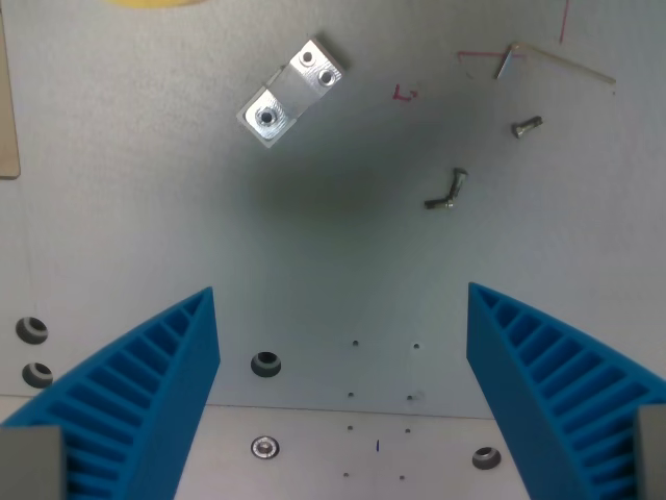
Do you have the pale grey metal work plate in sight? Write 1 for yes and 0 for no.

1

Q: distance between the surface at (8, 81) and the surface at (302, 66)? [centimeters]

~14.6 cm

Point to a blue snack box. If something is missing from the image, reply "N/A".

N/A

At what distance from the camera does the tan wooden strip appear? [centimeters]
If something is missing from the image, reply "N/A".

~31.6 cm

